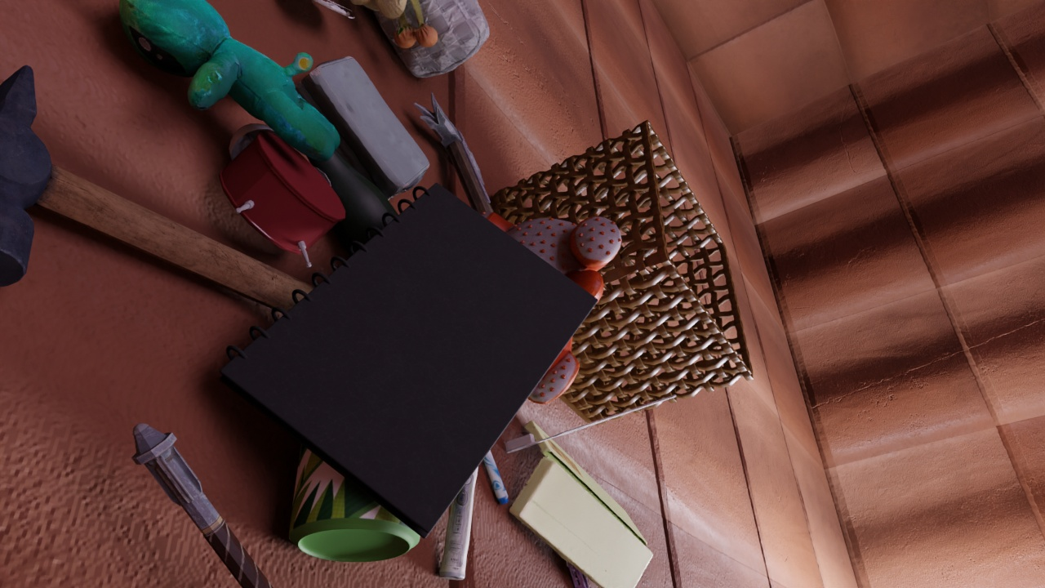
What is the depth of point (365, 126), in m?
0.656
